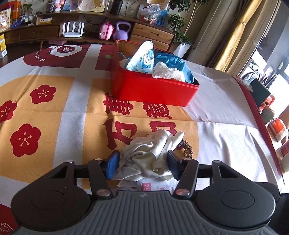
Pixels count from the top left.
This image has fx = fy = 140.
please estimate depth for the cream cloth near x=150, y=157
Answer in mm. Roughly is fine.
The picture puts the cream cloth near x=150, y=157 at a depth of 134mm.
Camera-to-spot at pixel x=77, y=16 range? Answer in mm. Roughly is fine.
Measured from the camera, the spot at pixel x=77, y=16 is 1074mm away.
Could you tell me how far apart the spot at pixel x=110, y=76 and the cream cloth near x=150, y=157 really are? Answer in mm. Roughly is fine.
The real-world distance between the spot at pixel x=110, y=76 and the cream cloth near x=150, y=157 is approximately 213mm.
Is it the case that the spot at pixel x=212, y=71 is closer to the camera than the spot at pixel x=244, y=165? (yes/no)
no
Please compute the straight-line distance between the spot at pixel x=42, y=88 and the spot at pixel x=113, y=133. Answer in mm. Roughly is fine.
The real-world distance between the spot at pixel x=42, y=88 and the spot at pixel x=113, y=133 is approximately 173mm.
